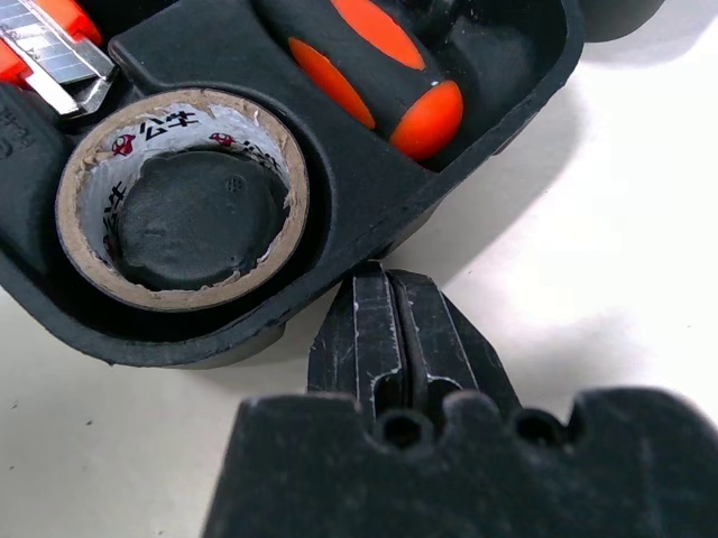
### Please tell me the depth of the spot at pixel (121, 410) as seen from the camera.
The spot at pixel (121, 410) has a depth from the camera of 10.6 centimeters.

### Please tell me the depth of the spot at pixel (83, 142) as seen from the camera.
The spot at pixel (83, 142) has a depth from the camera of 9.8 centimeters.

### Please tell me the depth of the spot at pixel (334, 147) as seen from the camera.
The spot at pixel (334, 147) has a depth from the camera of 10.6 centimeters.

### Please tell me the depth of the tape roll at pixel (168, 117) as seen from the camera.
The tape roll at pixel (168, 117) has a depth from the camera of 10.4 centimeters.

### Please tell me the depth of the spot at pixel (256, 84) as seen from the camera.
The spot at pixel (256, 84) has a depth from the camera of 11.1 centimeters.

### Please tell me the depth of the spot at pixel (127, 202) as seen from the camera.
The spot at pixel (127, 202) has a depth from the camera of 10.5 centimeters.

